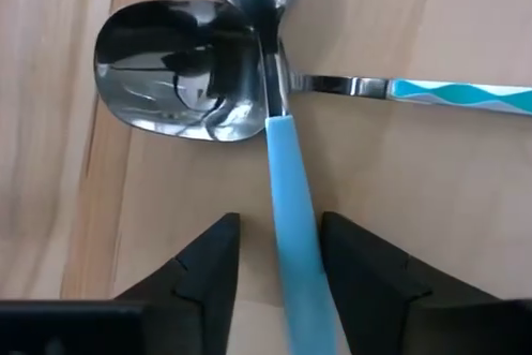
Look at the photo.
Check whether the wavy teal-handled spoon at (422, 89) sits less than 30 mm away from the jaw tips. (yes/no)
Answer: no
